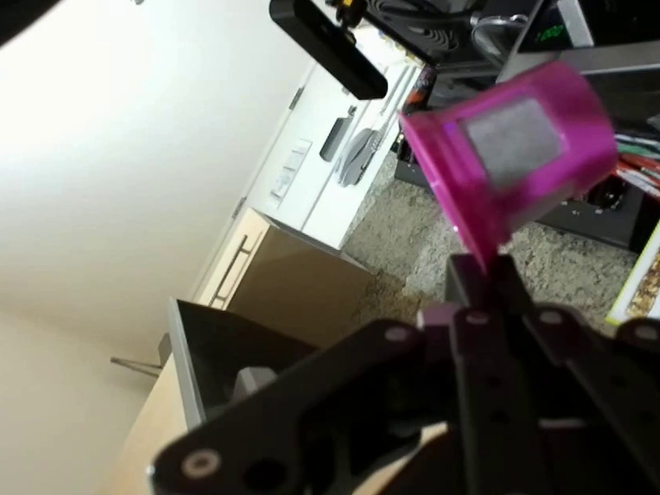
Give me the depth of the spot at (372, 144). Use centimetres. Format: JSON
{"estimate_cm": 185}
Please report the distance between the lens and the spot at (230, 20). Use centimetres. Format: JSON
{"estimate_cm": 285}
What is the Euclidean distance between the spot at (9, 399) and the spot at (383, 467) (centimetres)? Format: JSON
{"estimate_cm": 261}
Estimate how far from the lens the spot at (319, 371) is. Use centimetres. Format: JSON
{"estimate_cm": 11}
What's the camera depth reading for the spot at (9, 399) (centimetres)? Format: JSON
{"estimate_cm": 235}
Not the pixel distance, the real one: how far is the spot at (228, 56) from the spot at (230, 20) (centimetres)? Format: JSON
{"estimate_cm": 17}
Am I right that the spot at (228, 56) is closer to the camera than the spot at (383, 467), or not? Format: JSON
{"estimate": false}
